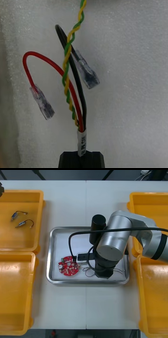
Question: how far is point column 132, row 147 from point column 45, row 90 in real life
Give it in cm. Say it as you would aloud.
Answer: seven centimetres

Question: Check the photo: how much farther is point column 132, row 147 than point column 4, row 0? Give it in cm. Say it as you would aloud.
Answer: two centimetres

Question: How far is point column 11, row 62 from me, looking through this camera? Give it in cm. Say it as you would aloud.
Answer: eleven centimetres

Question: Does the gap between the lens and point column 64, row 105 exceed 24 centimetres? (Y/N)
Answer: N

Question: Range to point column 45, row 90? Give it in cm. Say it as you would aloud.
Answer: eleven centimetres

